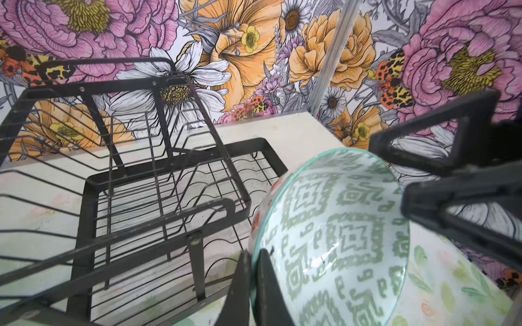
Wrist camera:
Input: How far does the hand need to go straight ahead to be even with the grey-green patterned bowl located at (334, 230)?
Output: 4.1 centimeters
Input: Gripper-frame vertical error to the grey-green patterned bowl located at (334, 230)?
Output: Down: 2.3 centimeters
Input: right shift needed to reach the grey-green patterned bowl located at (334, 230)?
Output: Yes
